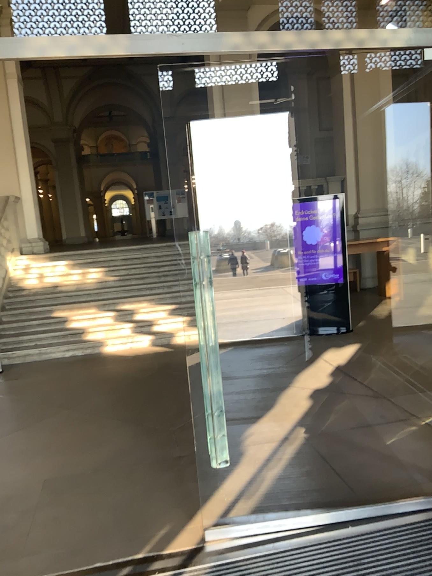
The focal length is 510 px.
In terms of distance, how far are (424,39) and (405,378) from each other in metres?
3.16

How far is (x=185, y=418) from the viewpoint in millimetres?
4178

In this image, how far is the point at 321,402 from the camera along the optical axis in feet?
13.9

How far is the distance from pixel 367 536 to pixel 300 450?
101cm

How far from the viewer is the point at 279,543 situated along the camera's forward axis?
2450 millimetres

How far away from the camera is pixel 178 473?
325 cm

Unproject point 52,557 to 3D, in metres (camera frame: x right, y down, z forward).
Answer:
(-0.80, 1.32, 2.50)

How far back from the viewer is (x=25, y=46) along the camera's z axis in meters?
2.07

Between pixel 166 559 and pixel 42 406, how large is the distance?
268 cm

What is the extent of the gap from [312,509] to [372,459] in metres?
0.72

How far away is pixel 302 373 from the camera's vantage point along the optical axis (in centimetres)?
497

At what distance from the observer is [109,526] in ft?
8.95

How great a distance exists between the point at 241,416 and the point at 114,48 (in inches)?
116

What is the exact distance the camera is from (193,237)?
7.97 ft

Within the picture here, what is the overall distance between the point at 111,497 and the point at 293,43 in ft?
8.57

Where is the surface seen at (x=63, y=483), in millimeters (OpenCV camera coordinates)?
(-963, 1237, 3237)

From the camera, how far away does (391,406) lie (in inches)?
158

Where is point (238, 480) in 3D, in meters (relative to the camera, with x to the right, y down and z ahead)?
(0.14, 1.17, 3.09)
